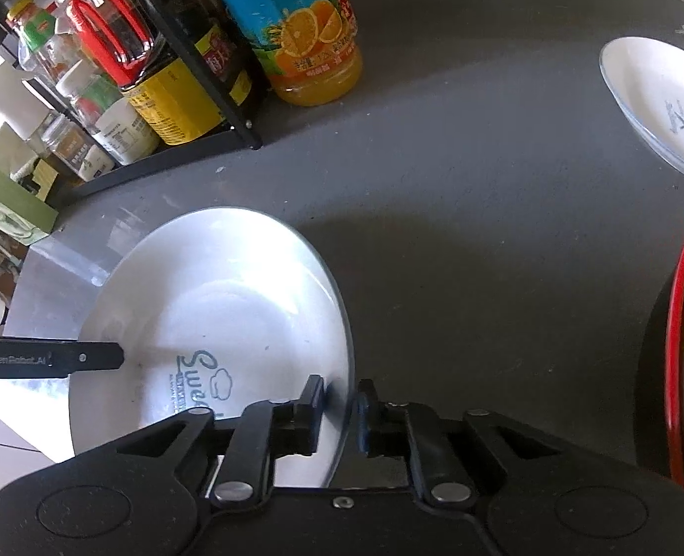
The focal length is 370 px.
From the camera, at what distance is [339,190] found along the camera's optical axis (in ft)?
0.78

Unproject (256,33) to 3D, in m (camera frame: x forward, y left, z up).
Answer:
(0.217, 0.061, 0.175)

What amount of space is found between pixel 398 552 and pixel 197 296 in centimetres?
18.5

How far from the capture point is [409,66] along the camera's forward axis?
27.3 centimetres

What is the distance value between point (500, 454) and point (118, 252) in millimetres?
337

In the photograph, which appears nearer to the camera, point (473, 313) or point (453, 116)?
point (473, 313)

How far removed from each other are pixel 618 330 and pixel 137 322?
0.27m

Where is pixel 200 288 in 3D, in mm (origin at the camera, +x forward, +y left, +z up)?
(200, 81, -5)

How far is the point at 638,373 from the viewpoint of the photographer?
0.14 metres

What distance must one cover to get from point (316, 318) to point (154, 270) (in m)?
0.11

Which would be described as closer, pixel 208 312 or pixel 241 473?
pixel 241 473

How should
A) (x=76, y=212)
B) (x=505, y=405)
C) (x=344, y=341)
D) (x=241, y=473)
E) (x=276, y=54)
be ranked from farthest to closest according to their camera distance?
(x=76, y=212), (x=276, y=54), (x=505, y=405), (x=344, y=341), (x=241, y=473)

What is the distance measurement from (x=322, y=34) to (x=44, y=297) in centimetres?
39.6

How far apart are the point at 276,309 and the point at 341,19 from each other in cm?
21.9

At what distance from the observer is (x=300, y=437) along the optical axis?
0.299 feet

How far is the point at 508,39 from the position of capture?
25.8 centimetres

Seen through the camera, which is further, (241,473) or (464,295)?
(464,295)

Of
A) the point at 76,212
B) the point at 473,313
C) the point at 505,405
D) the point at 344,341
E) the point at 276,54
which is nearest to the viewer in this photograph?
the point at 344,341

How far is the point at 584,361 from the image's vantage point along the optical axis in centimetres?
15.0

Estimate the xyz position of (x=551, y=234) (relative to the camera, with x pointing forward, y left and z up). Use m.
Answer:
(0.181, -0.116, 0.025)

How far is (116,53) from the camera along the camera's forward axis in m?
0.20

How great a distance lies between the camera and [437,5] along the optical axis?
303 mm

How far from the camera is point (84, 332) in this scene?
18.4 cm
